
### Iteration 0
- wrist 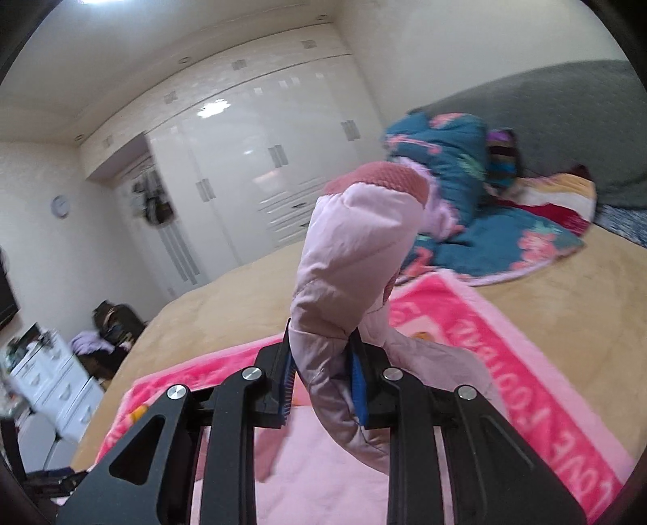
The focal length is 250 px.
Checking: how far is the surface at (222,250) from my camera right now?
About 2.41m.

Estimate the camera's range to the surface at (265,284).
About 1.09m.

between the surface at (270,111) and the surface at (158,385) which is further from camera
The surface at (270,111).

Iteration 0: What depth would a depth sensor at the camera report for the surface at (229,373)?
About 0.54m.

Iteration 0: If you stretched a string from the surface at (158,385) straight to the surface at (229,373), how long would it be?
About 0.26m.


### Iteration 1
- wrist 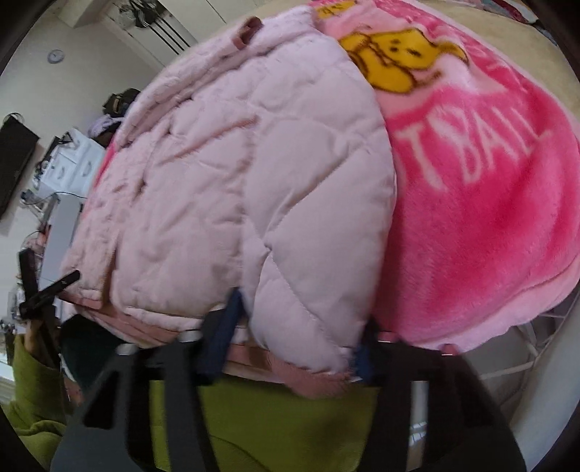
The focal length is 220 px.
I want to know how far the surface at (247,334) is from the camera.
About 0.11m.

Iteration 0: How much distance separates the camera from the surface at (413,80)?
About 1.51m.

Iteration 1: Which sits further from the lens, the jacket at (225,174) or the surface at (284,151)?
The jacket at (225,174).

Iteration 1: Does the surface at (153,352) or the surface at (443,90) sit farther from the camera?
The surface at (443,90).

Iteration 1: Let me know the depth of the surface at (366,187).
About 0.10m.

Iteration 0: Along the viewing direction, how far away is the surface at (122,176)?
About 2.37m.

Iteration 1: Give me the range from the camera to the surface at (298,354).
About 0.08m.

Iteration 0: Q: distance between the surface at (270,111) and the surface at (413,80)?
About 1.39m.

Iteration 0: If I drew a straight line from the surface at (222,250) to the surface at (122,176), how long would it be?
About 1.96m.

